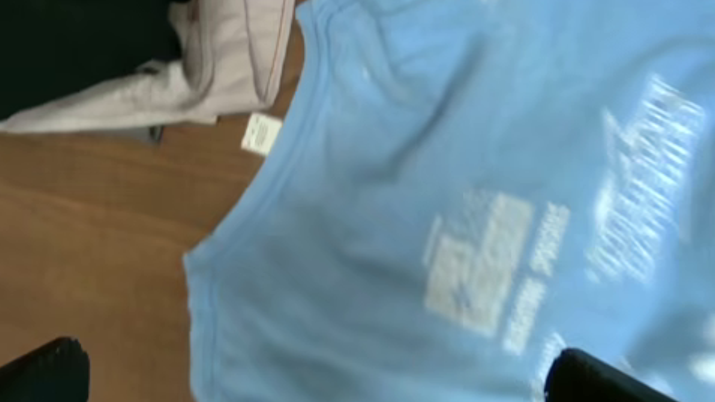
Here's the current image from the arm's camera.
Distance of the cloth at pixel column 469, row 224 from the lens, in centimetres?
About 32.2 cm.
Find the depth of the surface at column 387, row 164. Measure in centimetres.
That's 32.8 cm.
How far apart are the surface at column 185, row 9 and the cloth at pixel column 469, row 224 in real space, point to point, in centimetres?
It's about 23.0 cm.
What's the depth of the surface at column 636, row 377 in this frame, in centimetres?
That's 30.9 cm.
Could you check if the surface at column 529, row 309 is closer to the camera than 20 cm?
no
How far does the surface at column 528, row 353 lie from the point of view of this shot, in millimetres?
Roughly 319 mm.
